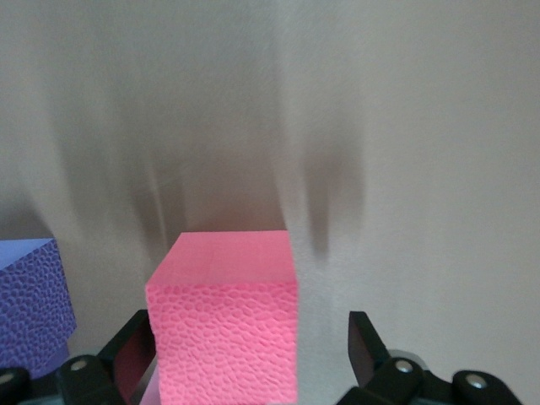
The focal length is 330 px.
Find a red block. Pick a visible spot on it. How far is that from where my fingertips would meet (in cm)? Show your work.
Where the fingertips would meet: pixel (252, 329), depth ≈ 16.4 cm
Red block: pixel (224, 315), depth ≈ 12.5 cm
Forward = object depth − fingertip depth = 12.5 − 16.4 = -3.9 cm
Right of the fingertips ≈ -0.8 cm
Down from the fingertips ≈ -2.0 cm
Distance = √(forward² + right² + down²) = √((-3.9)² + (-0.8)² + (-2.0)²) = 4.5 cm
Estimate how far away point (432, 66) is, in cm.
16.5
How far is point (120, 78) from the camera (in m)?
0.162
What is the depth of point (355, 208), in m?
0.184
